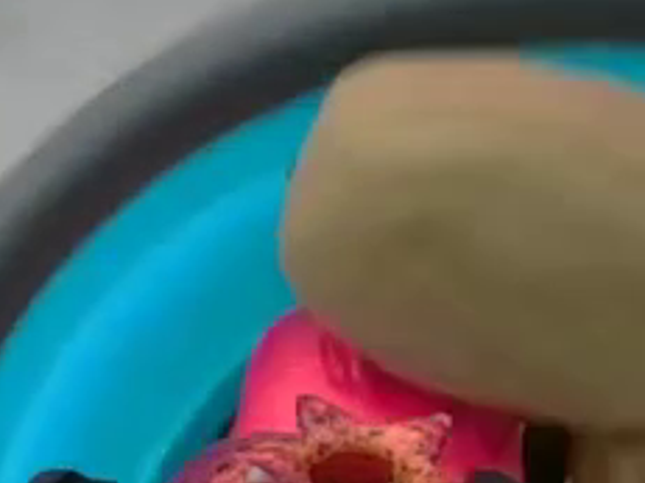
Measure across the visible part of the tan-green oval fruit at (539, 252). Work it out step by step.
Physical size ~ 4.6 cm
Endpoints: (501, 405), (585, 77)
Size in the image = sqrt((585 - 501)**2 + (405 - 77)**2) = 339 px
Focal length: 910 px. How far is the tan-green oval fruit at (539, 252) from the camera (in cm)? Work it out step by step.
Depth = focal length * physical size / size in the image = 910 * 4.6 / 339 = 12.3 cm
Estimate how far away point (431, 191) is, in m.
0.116
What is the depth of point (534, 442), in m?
0.140
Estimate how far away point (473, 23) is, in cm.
13.6
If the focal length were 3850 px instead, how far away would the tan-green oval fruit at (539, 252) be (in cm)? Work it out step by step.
Depth = focal length * physical size / size in the image = 3850 * 4.6 / 339 = 52.2 cm
